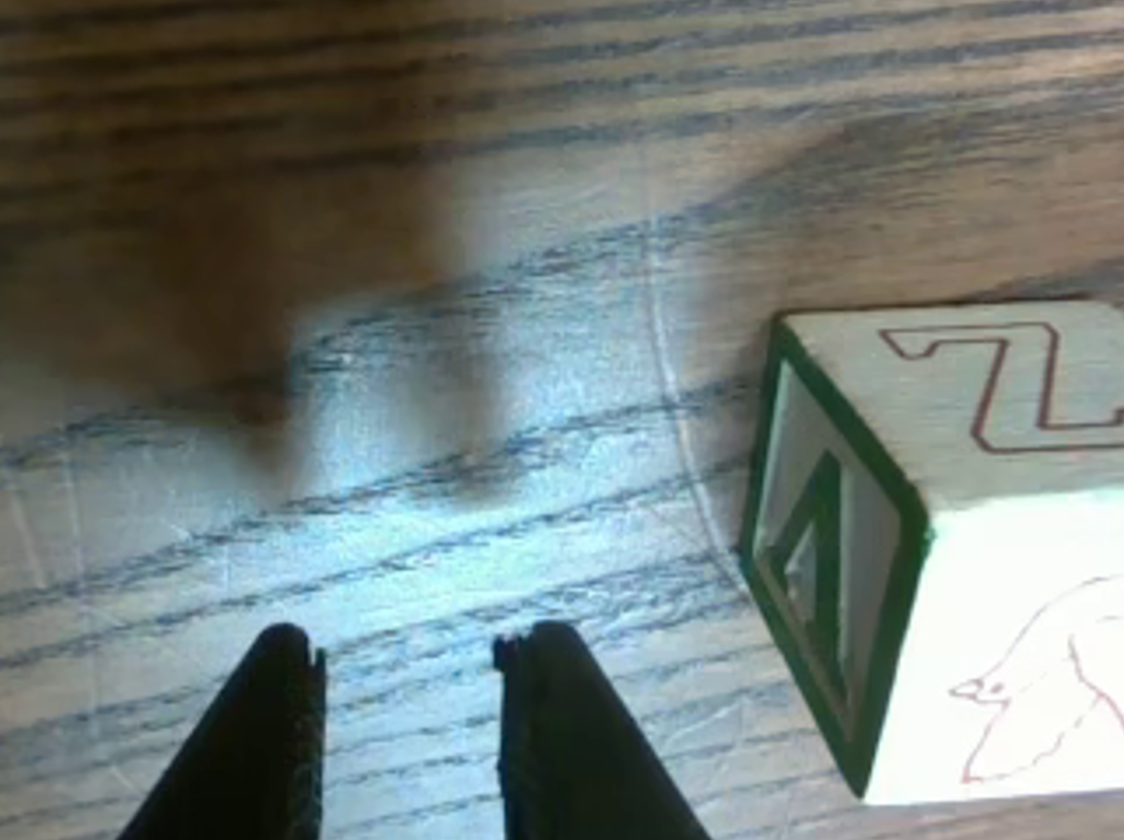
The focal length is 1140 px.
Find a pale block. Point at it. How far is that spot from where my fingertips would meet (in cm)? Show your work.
Where the fingertips would meet: at (388, 685), depth ~ 9.5 cm
Pale block: at (1045, 530), depth ~ 7.8 cm
Forward = object depth - fingertip depth = 7.8 - 9.5 = -1.7 cm
Right of the fingertips ~ 4.5 cm
Down from the fingertips ~ -1.7 cm
Straight-line distance = sqrt(forward**2 + right**2 + down**2) = sqrt((-1.7)**2 + 4.5**2 + (-1.7)**2) = 5.1 cm
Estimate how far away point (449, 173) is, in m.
0.10
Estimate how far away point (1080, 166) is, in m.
0.10
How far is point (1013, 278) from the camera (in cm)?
10.3
